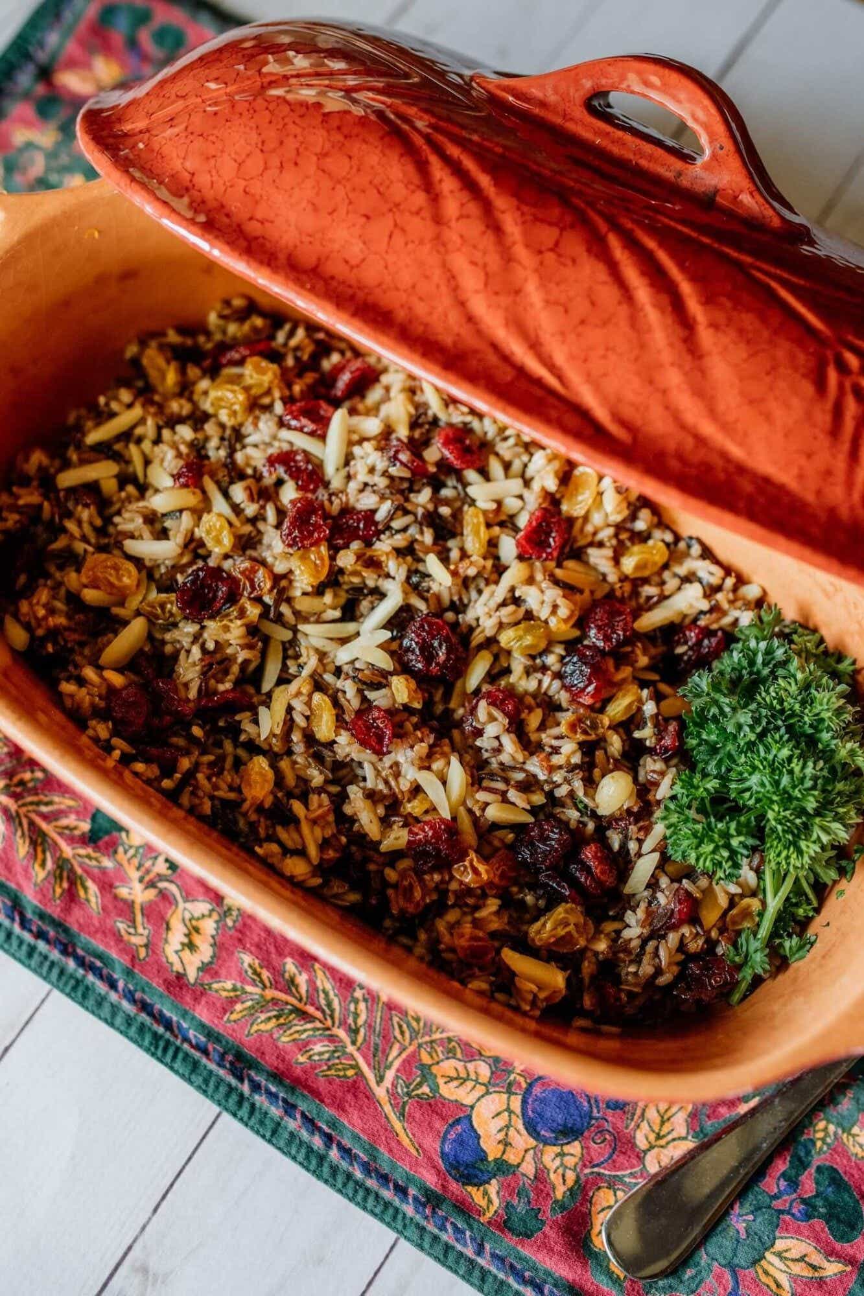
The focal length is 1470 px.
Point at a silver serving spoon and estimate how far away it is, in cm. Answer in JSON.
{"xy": [707, 1179], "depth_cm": 48.4}
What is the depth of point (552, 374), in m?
0.421
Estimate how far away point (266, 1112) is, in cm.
50.1
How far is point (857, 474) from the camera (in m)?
0.417
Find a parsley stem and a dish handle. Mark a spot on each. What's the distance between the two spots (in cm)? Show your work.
Parsley stem: pixel (765, 923), depth: about 46.4 cm
Dish handle: pixel (645, 145), depth: about 44.1 cm
Gap in the image plane: about 24.1 cm
Depth gap = 46.4 - 44.1 = 2.3 cm
Distance = sqrt(gap in the image plane^2 + depth gap^2) = sqrt(24.1^2 + 2.3^2) = 24.2 cm
